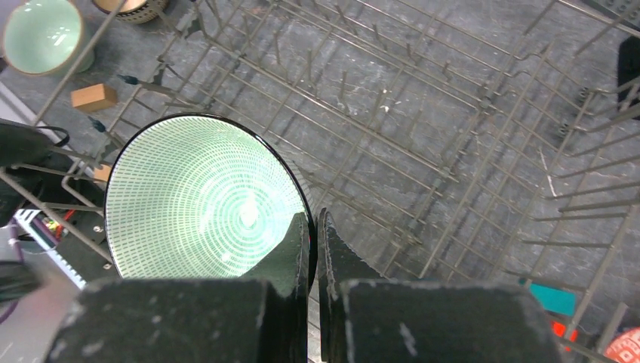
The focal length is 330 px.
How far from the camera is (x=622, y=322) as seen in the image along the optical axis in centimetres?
38.0

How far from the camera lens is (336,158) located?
1.451 ft

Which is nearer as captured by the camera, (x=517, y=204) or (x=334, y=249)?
(x=334, y=249)

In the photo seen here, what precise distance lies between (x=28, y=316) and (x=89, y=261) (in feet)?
0.379

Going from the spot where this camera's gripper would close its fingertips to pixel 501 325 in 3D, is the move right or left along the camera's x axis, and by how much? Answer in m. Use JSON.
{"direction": "right", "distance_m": 0.019}

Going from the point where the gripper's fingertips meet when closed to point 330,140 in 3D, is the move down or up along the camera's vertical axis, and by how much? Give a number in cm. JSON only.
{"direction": "up", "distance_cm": 7.5}

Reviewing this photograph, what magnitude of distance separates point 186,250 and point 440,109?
1.224ft

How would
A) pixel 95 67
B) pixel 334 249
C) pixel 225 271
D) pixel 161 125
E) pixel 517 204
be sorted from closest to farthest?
1. pixel 334 249
2. pixel 161 125
3. pixel 225 271
4. pixel 517 204
5. pixel 95 67

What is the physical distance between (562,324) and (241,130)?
430 millimetres

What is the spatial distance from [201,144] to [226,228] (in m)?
0.051

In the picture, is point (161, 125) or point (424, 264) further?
point (424, 264)

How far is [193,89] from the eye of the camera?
0.477 metres

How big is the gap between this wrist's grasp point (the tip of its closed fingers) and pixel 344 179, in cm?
29.1

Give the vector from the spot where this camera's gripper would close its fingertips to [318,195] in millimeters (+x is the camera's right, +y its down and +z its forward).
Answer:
(2, 0, 288)

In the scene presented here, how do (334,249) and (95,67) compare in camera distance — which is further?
(95,67)

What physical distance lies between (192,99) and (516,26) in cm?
46.4

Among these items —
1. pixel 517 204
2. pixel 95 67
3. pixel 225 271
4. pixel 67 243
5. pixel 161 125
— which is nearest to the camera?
pixel 161 125

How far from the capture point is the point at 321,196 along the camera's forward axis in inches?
17.17

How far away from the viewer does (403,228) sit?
421 mm

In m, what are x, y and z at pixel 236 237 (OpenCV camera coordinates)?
(-0.046, 0.031, 0.184)

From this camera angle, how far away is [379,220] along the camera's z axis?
422 millimetres

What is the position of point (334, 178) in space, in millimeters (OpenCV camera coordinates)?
(22, -6, 434)

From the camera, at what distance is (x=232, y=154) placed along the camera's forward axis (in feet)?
0.537

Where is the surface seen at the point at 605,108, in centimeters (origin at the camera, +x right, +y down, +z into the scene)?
(36.9, -9.5, 41.5)

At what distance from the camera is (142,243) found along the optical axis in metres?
0.173

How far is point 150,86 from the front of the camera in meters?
0.380

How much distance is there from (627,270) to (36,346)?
2.522ft
